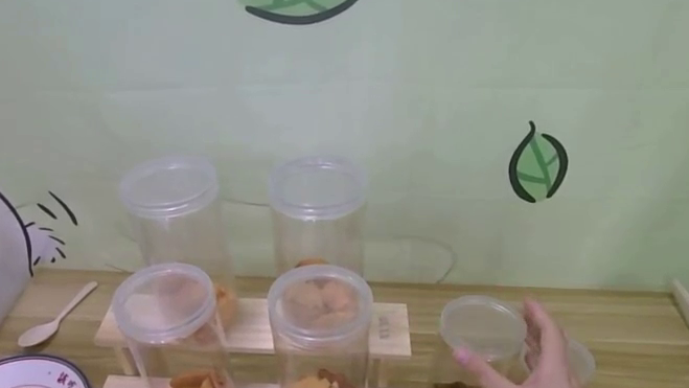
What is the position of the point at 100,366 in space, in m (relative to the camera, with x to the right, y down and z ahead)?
(-0.302, 0.239, 0.628)

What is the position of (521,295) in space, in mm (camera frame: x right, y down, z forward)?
(246, 160, 790)

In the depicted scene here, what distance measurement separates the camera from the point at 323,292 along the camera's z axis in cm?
48.2

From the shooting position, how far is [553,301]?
2.589ft

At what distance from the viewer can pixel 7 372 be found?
62.2 cm

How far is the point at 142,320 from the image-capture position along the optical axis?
1.548 feet

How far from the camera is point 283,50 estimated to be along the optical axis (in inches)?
21.90

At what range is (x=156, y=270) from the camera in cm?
39.1

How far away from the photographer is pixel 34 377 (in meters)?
0.619

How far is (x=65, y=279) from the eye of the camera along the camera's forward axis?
798 millimetres

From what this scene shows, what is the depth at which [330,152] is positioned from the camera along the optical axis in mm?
642
